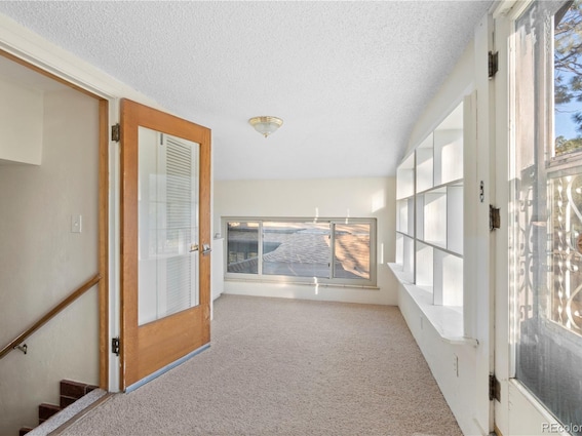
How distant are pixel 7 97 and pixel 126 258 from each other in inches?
55.2

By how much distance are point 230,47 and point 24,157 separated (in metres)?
1.71

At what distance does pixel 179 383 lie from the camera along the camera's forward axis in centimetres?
211

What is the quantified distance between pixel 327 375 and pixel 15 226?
261 centimetres

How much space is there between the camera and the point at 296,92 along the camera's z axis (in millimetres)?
2180

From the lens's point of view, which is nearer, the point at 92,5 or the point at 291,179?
the point at 92,5

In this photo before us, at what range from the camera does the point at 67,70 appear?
1664mm

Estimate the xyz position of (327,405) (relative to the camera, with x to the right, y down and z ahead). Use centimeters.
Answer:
(23, 117, 190)

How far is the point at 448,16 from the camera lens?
4.62 ft

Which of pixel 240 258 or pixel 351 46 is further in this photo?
pixel 240 258

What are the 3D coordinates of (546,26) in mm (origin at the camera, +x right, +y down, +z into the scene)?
(907, -683, 1116)

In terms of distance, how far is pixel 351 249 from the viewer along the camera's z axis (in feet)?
14.4

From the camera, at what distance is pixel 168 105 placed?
241 centimetres

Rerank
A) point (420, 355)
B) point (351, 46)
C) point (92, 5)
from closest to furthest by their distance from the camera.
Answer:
point (92, 5)
point (351, 46)
point (420, 355)

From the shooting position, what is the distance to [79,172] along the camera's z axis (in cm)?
210

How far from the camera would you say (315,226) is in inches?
177

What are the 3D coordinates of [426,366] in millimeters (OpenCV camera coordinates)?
(1049, 1155, 2402)

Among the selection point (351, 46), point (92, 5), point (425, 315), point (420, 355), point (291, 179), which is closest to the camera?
point (92, 5)

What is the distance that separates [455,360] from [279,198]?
10.3 ft

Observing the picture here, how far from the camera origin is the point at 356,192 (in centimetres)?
424

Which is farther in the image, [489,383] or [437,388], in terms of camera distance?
[437,388]

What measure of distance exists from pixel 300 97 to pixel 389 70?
2.17 feet

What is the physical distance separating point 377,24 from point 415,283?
2093mm
